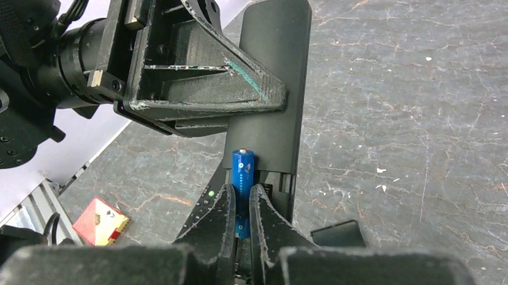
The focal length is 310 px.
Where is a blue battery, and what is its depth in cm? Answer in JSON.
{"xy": [243, 157], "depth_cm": 14.1}
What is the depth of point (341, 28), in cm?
57.2
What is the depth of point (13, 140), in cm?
22.7
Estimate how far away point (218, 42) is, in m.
0.168
